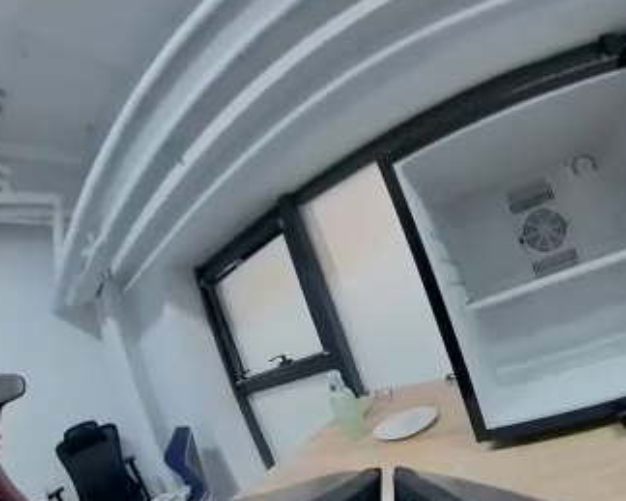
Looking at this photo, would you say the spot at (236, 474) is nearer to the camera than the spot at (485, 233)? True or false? false
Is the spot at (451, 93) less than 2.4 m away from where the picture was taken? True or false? true
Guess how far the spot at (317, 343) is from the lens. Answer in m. around 1.51 m
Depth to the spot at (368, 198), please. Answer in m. around 1.39 m
